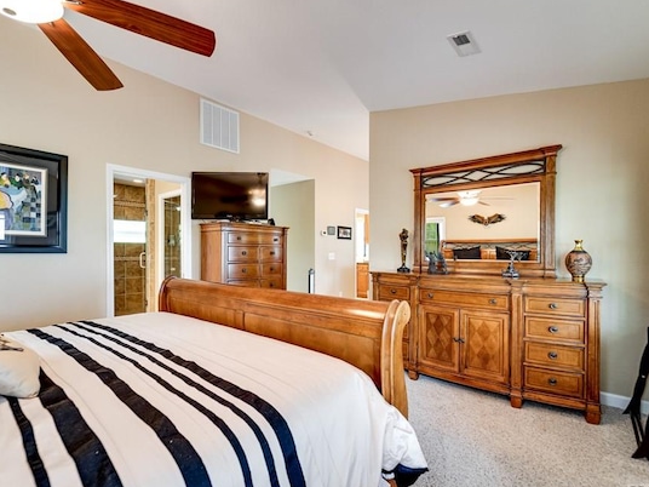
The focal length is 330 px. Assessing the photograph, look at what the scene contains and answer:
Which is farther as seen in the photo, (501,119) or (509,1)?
(501,119)

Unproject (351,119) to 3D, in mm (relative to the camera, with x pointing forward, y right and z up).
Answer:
(4499, 359, 1664)

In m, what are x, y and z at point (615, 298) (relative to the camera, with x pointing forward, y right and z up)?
(2.73, 2.35, -0.45)

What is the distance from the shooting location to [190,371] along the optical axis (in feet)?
4.15

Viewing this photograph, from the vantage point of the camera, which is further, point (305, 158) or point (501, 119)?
point (305, 158)

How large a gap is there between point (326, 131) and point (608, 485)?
15.4ft

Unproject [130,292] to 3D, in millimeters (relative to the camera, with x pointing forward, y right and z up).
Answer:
(5485, -3237, -817)

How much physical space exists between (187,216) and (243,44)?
1986 millimetres

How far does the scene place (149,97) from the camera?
3.54 meters

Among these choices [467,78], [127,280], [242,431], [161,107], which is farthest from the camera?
[127,280]

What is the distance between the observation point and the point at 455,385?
303 cm

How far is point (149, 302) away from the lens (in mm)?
5581

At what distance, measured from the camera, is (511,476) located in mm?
1837

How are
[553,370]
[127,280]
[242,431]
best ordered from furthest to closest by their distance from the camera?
[127,280], [553,370], [242,431]

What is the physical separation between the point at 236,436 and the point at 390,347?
2.34 ft

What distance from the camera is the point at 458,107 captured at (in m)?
3.43

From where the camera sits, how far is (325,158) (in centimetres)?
586

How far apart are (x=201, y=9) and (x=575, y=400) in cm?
399

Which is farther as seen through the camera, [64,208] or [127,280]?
[127,280]

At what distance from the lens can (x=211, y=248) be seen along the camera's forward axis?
3922 millimetres

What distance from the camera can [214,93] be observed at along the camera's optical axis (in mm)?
3936

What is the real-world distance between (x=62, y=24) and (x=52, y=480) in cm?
199

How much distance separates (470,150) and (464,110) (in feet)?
1.37
